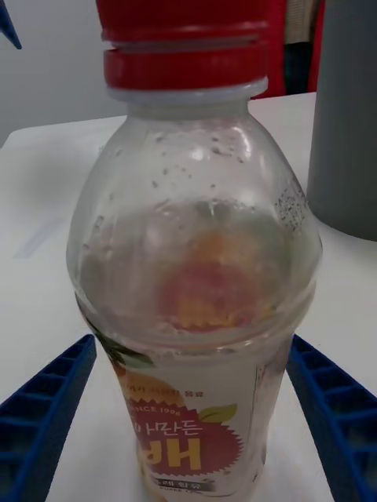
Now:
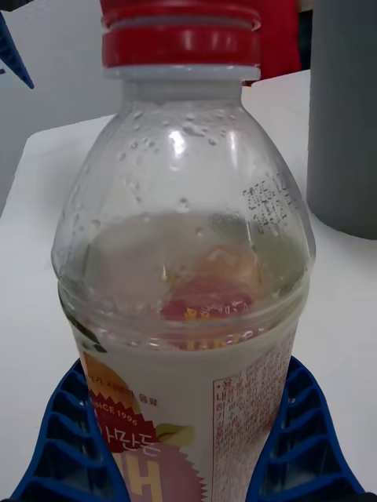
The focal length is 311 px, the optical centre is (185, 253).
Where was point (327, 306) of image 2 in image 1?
[338, 305]
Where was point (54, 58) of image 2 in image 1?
[46, 64]
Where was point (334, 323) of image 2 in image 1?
[348, 323]
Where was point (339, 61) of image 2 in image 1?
[356, 41]
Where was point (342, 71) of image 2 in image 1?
[359, 52]
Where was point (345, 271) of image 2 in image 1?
[355, 270]
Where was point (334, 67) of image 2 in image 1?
[349, 48]
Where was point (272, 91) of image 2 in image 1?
[264, 110]
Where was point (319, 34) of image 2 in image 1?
[334, 15]
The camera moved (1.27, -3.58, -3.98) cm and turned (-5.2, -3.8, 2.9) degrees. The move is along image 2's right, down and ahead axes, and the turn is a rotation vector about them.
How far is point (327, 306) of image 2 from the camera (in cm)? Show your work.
Same point in image 1: (338, 305)
Lens distortion: small
With the camera's turn undone = (338, 305) rotated by (5.2, 3.8, -2.9) degrees = (365, 269)
Disparity in x = 365 - 327 = 38 px
Pixels from centre = 365 - 185 = 180 px
Depth = (focal length * move right - pixels from centre * move ahead) / disparity = (311 * 1.27 - 180 * (-3.98)) / 38 = (394.97 - (-716.4)) / 38 = 1111.37 / 38 = 29.2 cm
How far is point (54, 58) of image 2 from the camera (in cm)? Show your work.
Same point in image 1: (46, 64)
Lens distortion: too large to triangulate
Depth ≈ 93.8 cm
